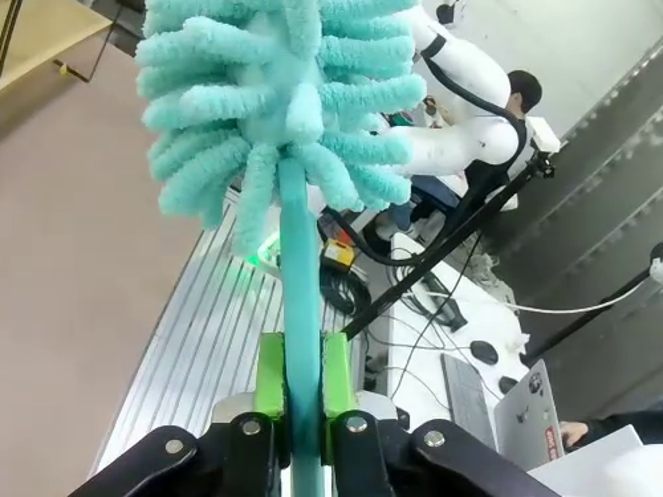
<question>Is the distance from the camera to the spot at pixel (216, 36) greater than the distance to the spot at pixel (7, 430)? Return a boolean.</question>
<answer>False</answer>
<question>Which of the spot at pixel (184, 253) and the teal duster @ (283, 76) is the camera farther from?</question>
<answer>The spot at pixel (184, 253)</answer>
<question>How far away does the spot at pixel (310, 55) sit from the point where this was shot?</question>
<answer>11.0 centimeters</answer>
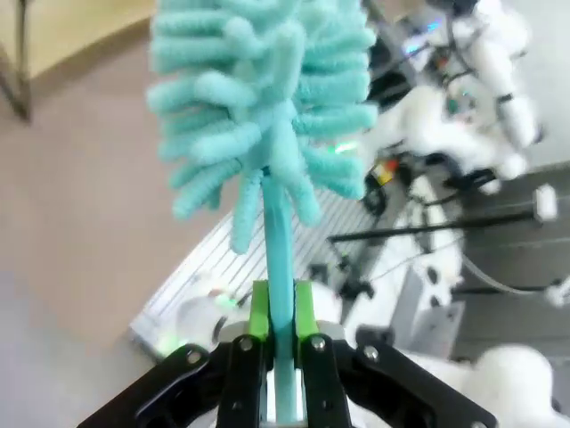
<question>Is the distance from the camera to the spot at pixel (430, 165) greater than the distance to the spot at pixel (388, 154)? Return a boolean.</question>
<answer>True</answer>
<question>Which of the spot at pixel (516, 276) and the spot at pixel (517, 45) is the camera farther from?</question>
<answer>The spot at pixel (516, 276)</answer>
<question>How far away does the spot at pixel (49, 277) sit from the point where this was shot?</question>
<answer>43.7 centimeters</answer>
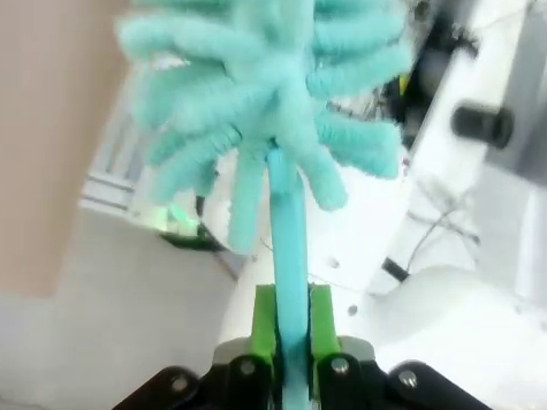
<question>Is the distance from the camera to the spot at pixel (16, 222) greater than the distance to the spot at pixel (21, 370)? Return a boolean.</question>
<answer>False</answer>
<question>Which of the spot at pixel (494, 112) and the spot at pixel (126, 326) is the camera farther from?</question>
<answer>The spot at pixel (126, 326)</answer>
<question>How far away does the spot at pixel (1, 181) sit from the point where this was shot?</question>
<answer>39.4 centimeters</answer>
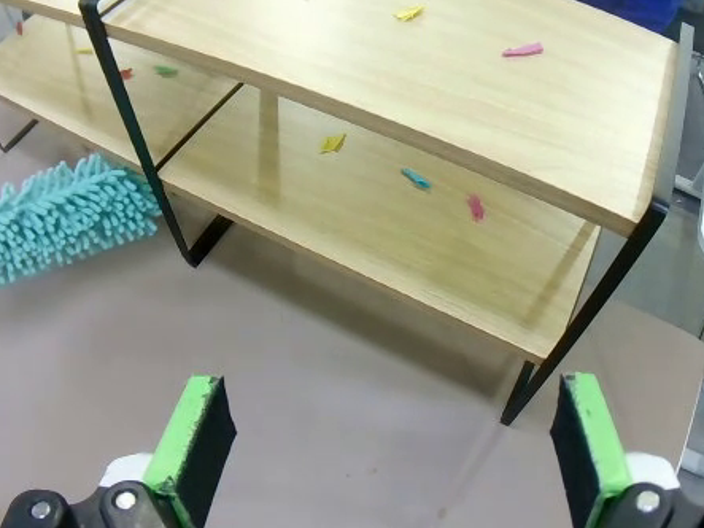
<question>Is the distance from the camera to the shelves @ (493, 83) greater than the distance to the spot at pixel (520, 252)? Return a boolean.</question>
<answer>False</answer>
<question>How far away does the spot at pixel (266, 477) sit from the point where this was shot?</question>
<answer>53.3 centimeters</answer>
